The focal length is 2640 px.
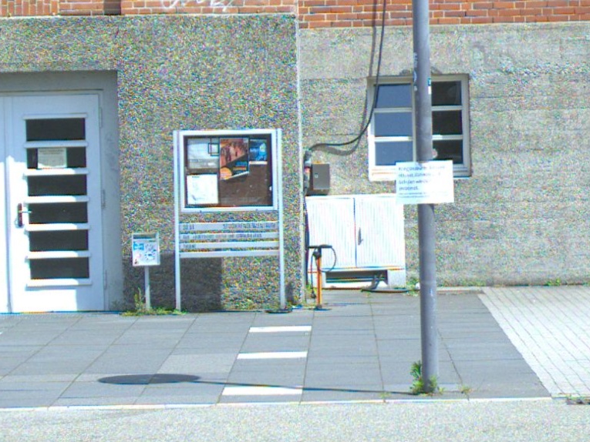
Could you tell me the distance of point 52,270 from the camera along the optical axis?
27914 millimetres

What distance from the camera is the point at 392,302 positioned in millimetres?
27960

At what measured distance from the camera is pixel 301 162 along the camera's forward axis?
26.9 m

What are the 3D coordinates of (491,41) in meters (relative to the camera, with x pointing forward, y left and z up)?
(30.28, -2.26, 2.04)

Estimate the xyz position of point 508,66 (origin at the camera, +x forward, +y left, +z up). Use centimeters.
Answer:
(3029, -245, 176)

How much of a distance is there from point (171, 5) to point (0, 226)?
2.96 m

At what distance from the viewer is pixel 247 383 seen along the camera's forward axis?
19.9 meters

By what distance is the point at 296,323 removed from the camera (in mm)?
25625

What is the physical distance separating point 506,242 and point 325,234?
347 centimetres

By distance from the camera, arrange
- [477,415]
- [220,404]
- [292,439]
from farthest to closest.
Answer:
[220,404]
[477,415]
[292,439]

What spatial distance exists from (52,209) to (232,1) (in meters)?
2.90

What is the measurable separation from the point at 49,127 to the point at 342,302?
3.61 m

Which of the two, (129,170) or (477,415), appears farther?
(129,170)

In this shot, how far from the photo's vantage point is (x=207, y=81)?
27446 millimetres

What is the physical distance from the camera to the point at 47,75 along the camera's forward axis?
91.1 feet

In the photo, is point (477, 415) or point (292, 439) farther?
point (477, 415)

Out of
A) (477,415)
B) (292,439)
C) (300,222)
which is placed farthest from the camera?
(300,222)

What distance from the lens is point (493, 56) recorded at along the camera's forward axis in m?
30.3

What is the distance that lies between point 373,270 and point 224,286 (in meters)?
3.09

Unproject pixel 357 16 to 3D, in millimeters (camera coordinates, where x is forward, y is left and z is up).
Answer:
(30325, -717, 2338)

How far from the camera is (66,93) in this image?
27881 millimetres

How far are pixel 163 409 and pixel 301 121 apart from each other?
9540 millimetres

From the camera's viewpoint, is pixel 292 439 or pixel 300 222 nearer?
pixel 292 439
